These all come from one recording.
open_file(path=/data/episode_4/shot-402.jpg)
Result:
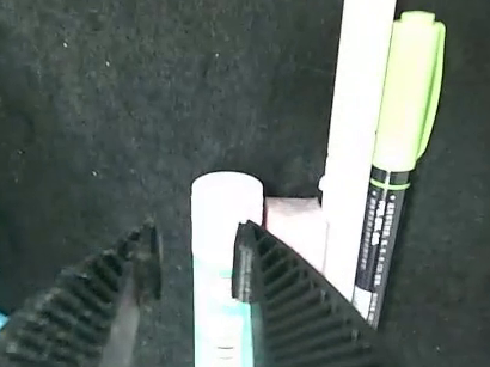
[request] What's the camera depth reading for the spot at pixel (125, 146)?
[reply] 15.7 cm
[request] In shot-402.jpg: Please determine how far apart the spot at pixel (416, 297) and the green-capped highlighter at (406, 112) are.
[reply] 6.9 cm
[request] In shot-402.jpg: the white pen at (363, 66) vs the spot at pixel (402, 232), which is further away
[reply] the spot at pixel (402, 232)
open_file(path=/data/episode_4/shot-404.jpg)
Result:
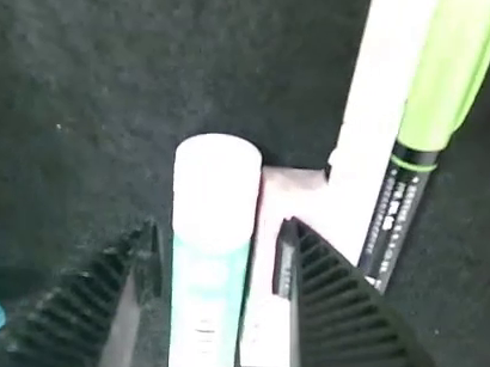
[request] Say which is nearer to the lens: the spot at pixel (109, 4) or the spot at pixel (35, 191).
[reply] the spot at pixel (109, 4)
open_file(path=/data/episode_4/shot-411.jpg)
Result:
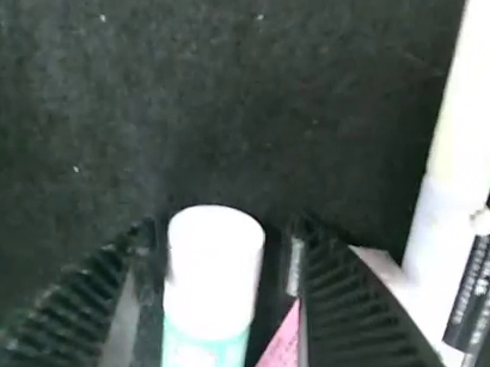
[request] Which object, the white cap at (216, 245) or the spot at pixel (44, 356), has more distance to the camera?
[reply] the white cap at (216, 245)
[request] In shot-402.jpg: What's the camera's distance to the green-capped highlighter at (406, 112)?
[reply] 14.6 cm
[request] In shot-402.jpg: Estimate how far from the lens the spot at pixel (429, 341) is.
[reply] 19.1 cm
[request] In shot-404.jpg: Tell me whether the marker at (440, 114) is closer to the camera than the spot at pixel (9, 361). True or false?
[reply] false
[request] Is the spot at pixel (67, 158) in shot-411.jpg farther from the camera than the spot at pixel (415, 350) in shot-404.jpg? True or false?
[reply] true
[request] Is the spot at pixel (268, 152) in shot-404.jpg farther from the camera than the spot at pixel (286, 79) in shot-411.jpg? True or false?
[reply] true
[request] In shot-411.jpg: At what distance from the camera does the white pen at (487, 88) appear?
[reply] 10.4 cm
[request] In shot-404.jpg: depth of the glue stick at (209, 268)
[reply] 13.7 cm
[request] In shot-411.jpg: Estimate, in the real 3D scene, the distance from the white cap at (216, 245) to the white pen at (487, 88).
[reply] 6.0 cm
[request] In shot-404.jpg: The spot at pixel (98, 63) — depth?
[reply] 12.3 cm
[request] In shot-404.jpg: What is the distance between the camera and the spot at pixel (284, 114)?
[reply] 13.0 cm
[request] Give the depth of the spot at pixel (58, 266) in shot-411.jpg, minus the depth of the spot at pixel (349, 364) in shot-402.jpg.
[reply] 4.0 cm
